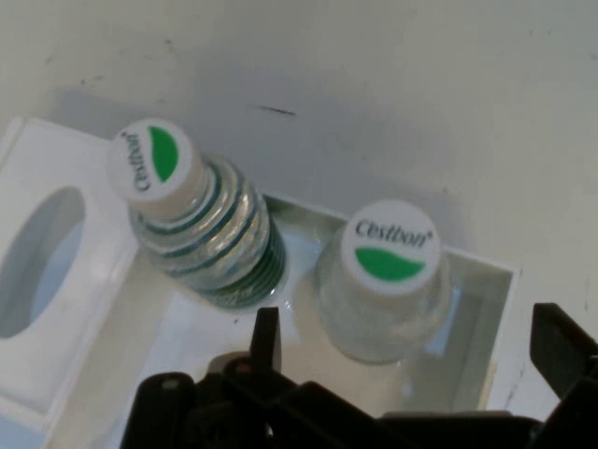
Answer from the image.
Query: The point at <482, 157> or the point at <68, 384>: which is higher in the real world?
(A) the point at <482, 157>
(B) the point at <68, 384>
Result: (B)
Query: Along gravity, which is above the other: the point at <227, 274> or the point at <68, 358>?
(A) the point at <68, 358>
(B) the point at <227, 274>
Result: (B)
